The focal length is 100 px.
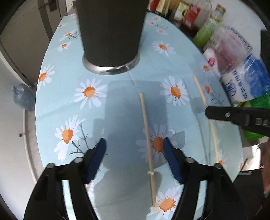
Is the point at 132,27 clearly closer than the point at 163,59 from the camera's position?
Yes

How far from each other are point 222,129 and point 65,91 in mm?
326

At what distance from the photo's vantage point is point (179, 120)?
162mm

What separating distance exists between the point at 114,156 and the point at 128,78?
12.7 cm

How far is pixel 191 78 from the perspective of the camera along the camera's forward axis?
20.0 cm

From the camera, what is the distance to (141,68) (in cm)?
18.6

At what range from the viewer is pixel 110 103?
154 mm

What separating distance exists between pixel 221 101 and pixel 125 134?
0.815 ft

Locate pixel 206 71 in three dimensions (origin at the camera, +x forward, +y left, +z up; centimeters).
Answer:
(22.2, -19.5, 11.5)

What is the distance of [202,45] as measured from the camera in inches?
10.31

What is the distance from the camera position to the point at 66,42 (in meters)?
0.19

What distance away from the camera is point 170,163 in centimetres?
8.7

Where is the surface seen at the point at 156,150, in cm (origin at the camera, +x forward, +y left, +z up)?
(14.1, -2.9, -5.3)

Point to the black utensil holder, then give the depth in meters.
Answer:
(110, 32), 0.100 meters

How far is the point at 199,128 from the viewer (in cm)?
16.4

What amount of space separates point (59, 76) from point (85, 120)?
112mm

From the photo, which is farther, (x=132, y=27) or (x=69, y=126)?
(x=69, y=126)

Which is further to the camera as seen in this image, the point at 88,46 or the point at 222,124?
the point at 222,124
